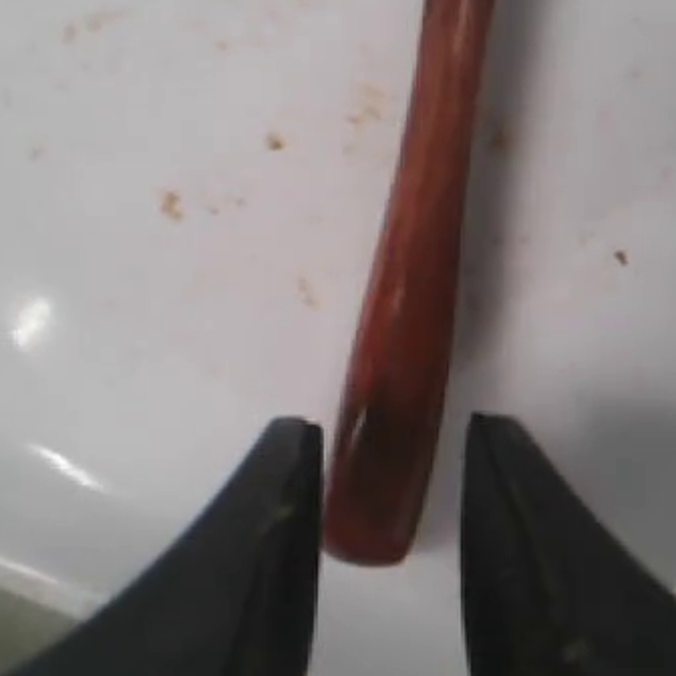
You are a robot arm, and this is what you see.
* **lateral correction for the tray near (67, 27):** Left
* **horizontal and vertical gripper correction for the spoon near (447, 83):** Right by 0.01 m and up by 0.05 m
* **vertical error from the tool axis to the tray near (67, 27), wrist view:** Up by 0.05 m
